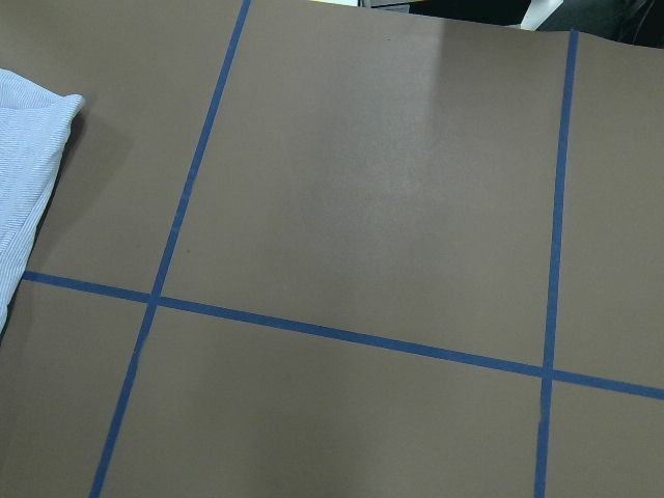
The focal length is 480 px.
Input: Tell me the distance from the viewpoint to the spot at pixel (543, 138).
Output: 0.536 meters
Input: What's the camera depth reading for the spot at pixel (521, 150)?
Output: 0.533 meters
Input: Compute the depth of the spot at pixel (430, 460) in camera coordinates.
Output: 0.445 meters
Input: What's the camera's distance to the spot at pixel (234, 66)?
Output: 0.573 meters
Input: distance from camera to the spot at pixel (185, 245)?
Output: 0.510 meters
